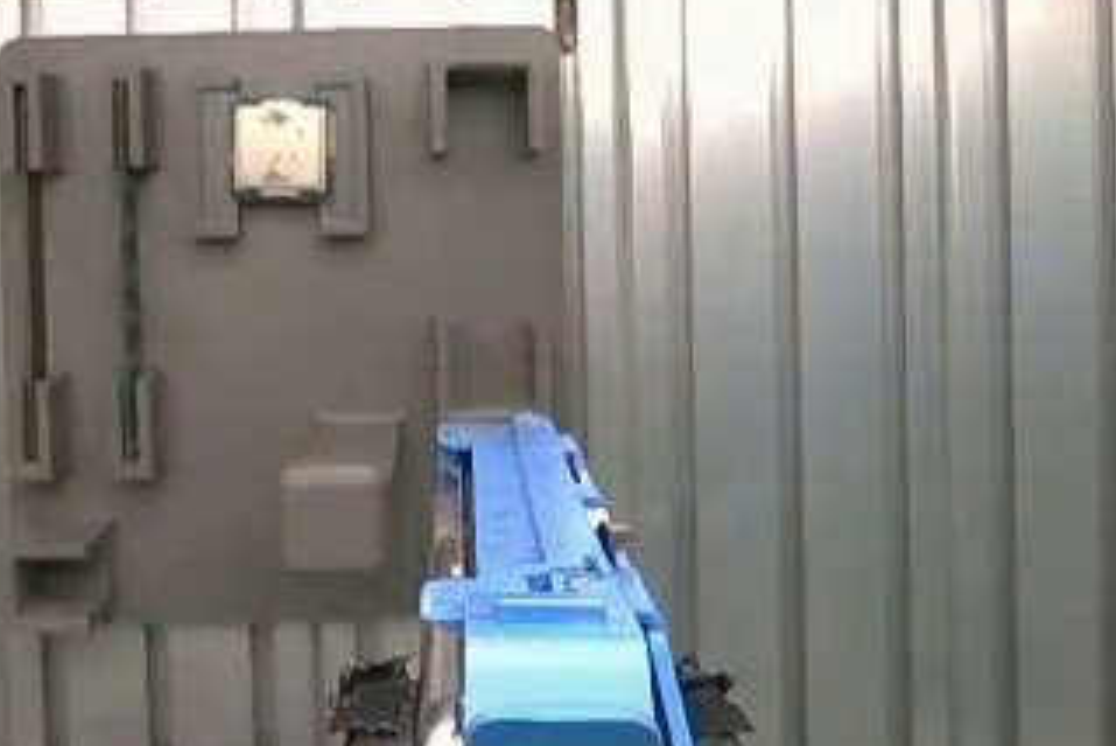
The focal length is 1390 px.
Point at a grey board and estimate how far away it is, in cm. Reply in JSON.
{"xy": [281, 239], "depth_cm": 50.7}
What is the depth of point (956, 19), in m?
0.51
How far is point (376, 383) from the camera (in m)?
0.51
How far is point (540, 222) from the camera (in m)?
0.51
